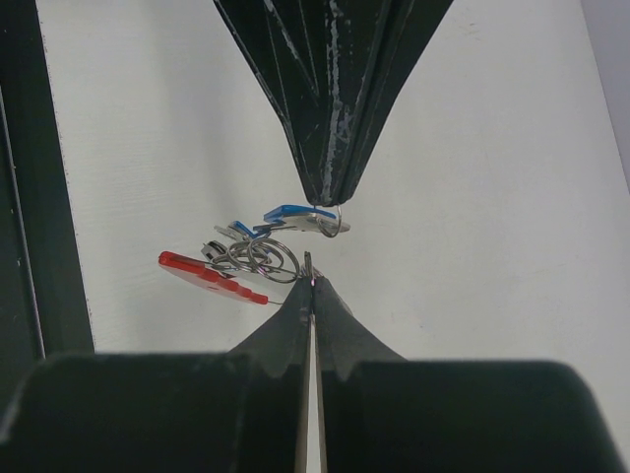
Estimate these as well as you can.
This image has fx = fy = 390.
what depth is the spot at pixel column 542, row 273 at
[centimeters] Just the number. 47.7
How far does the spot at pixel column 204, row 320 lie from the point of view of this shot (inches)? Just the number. 13.0
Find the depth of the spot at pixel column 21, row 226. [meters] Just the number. 0.293
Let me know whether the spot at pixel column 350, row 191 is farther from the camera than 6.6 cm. Yes
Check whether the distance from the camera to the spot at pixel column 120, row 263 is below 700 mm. Yes
